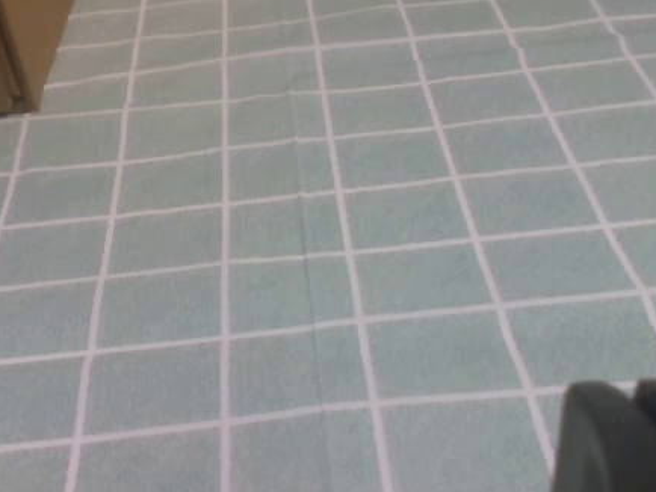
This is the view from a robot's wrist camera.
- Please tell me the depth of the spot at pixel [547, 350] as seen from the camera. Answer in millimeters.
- 307 millimeters
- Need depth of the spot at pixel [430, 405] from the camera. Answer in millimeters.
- 291 millimeters
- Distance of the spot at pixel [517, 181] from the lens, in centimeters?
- 38.3 centimeters
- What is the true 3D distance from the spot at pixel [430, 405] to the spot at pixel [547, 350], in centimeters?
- 4.6 centimeters
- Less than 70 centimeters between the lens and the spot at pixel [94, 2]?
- Yes
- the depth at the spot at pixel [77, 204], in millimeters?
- 387 millimeters
